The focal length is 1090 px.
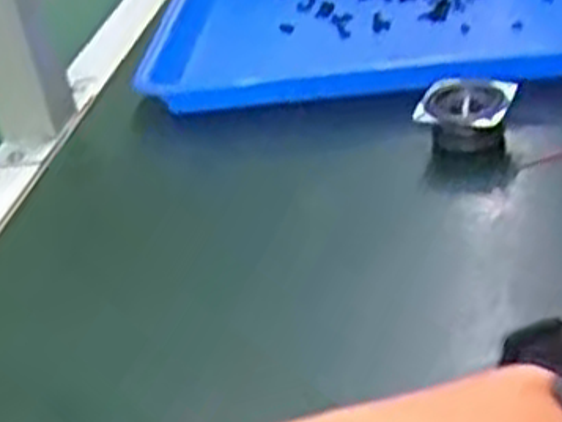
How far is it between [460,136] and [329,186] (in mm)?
98

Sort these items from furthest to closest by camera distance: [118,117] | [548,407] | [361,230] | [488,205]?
[118,117] > [361,230] > [488,205] > [548,407]

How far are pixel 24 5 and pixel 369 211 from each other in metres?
0.25

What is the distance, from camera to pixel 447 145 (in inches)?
25.06

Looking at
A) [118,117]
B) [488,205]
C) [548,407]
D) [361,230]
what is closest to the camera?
[548,407]

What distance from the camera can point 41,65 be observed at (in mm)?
714

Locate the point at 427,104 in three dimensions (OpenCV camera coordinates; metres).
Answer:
(0.087, -0.063, 0.642)

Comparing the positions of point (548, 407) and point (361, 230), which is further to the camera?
point (361, 230)

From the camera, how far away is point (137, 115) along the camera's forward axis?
76.2 cm

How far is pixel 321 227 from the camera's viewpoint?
70.2 cm

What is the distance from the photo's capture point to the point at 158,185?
759mm

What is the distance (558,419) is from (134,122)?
20.43 inches

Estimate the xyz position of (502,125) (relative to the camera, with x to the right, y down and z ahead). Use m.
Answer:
(0.129, -0.050, 0.628)

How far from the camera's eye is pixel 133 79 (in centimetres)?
75.6

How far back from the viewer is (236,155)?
0.73m

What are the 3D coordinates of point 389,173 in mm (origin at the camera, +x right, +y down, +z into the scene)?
(66, -23, 662)

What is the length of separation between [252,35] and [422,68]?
189mm

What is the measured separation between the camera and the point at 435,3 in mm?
817

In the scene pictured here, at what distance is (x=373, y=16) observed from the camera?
825 millimetres

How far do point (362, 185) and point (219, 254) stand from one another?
0.12 metres

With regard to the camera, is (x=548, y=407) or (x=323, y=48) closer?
(x=548, y=407)

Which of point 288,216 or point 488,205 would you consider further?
point 288,216

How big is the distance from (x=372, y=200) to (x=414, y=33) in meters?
0.17
